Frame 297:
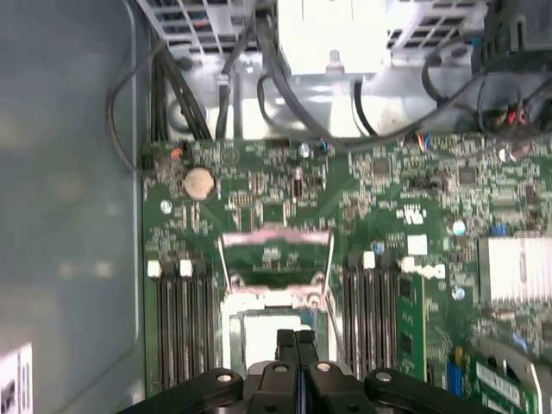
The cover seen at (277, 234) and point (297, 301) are 46mm apart.
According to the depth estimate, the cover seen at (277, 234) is 229mm from the camera.
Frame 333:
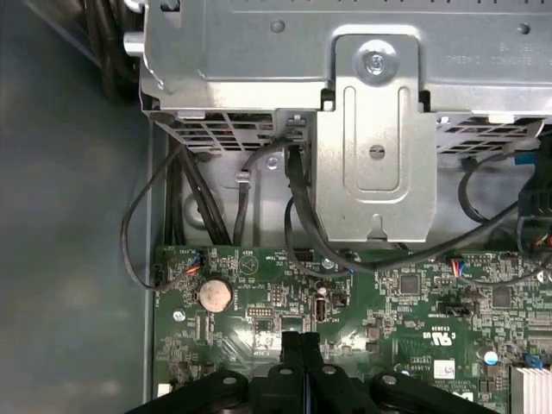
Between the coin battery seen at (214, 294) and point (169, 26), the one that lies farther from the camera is the coin battery seen at (214, 294).
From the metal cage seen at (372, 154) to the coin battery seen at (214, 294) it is 130mm.
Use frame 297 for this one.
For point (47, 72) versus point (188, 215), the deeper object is point (188, 215).
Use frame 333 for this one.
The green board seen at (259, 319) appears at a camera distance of 216mm.
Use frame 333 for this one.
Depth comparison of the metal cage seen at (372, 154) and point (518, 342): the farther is point (518, 342).
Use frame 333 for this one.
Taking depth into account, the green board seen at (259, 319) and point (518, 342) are 164mm apart.
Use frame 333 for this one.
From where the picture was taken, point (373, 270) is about 200mm away.
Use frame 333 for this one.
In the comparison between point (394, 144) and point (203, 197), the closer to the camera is point (394, 144).
